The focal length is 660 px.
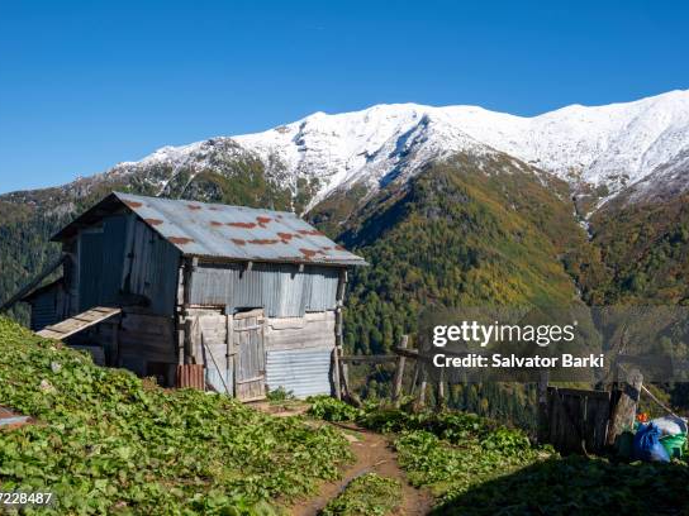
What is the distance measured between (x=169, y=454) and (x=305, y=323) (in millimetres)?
15606

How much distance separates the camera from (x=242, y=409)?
1816 centimetres

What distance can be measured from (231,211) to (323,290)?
525cm

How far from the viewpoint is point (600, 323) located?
62.0 feet

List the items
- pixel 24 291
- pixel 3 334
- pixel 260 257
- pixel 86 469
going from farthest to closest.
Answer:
pixel 24 291, pixel 260 257, pixel 3 334, pixel 86 469

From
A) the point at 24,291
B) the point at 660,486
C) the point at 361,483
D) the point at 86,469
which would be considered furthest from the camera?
the point at 24,291

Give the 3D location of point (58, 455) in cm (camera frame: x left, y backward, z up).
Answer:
(403, -941, -280)

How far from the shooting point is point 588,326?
19.8 metres

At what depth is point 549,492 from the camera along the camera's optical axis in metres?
11.2

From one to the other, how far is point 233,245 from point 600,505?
672 inches

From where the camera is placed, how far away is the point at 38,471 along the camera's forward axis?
858cm

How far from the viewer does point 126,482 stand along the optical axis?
937 cm

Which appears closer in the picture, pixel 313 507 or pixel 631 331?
pixel 313 507

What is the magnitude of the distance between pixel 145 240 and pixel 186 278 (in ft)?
9.29

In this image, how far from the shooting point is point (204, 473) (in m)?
11.3

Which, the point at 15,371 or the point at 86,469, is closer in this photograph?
the point at 86,469

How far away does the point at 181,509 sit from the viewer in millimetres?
8973

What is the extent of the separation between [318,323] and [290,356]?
2.01 meters

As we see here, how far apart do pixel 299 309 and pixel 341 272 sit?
2801mm

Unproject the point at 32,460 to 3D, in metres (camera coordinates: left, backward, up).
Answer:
(4.18, -8.93, -2.72)

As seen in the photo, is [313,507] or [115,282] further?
[115,282]

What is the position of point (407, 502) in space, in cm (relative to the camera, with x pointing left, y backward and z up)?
(-115, -1221, -451)

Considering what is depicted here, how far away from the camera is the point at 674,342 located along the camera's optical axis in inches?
1407
